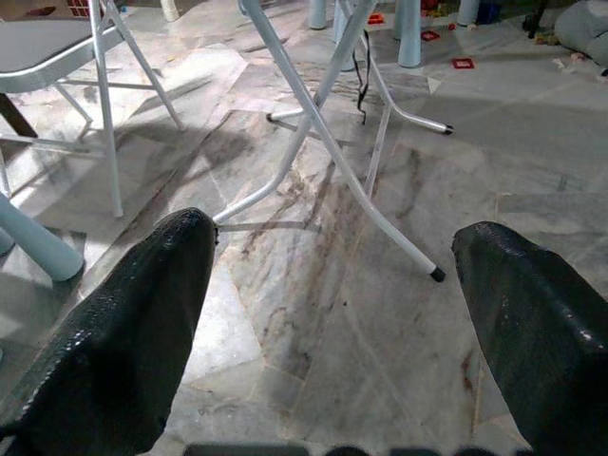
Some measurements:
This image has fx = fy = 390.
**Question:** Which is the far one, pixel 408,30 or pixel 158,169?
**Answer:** Pixel 408,30

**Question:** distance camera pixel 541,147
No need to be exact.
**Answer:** 43 inches

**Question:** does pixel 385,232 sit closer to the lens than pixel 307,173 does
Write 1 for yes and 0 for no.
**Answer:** 1

